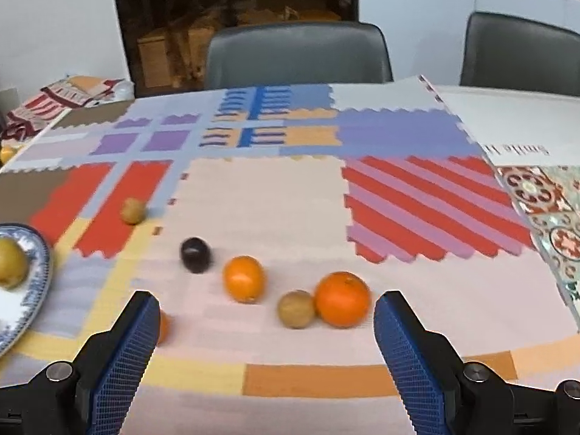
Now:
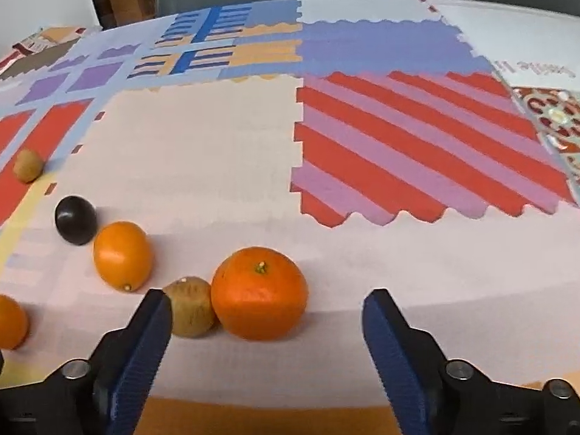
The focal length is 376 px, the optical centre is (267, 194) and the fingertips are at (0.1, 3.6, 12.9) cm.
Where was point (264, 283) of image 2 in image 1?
[351, 291]
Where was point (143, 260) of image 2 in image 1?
[261, 282]
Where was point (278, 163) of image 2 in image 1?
[336, 223]
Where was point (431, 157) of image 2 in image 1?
[437, 219]
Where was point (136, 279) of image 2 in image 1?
[258, 294]
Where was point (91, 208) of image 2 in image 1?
[208, 247]
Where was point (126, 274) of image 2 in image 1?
[252, 291]
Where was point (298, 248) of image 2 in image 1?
[361, 274]
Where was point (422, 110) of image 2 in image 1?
[430, 186]
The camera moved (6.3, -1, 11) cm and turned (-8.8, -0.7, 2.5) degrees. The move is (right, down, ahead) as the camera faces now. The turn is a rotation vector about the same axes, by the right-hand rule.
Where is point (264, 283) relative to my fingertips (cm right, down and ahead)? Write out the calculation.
Same point in image 1: (351, 291)
Lens distortion: small
With the camera's turn undone = (351, 291) rotated by (8.8, 0.7, -2.5) degrees = (356, 228)
Disparity in x = 356 − 264 = 92 px
Pixels from centre = 356 − 267 = 89 px
Depth = (focal length × move right − pixels from centre × move ahead) ÷ disparity = (376 × 6.3 − 89 × 11) ÷ 92 = (2368.8 − 979) ÷ 92 = 1389.8 ÷ 92 = 15.1 cm
Right of the camera = (x − centre x) × depth ÷ focal length = (264 − 267) × 15.1 ÷ 376 = -0.1 cm
Down from the camera = (y − centre y) × depth ÷ focal length = (283 − 194) × 15.1 ÷ 376 = 3.6 cm
From the fingertips = (right, down, depth) − fingertips = (-0.1, 3.6, 15.1) − (0.1, 3.6, 12.9) = (-0.2, 0.0, 2.2) cm
Would the fingertips close on that exact spot? no
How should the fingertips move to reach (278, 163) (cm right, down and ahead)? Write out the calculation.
Same point in image 1: (336, 223)
Lens distortion: small
With the camera's turn undone = (336, 223) rotated by (8.8, 0.7, -2.5) degrees = (341, 162)
Disparity in x = 341 − 278 = 63 px
Pixels from centre = 341 − 267 = 74 px
Depth = (focal length × move right − pixels from centre × move ahead) ÷ disparity = (376 × 6.3 − 74 × 11) ÷ 63 = (2368.8 − 814) ÷ 63 = 1554.8 ÷ 63 = 24.7 cm
Right of the camera = (x − centre x) × depth ÷ focal length = (278 − 267) × 24.7 ÷ 376 = 0.7 cm
Down from the camera = (y − centre y) × depth ÷ focal length = (163 − 194) × 24.7 ÷ 376 = -2.0 cm
From the fingertips = (right, down, depth) − fingertips = (0.7, -2.0, 24.7) − (0.1, 3.6, 12.9) = (0.6, -5.6, 11.8) cm
Would the fingertips close on that exact spot? no
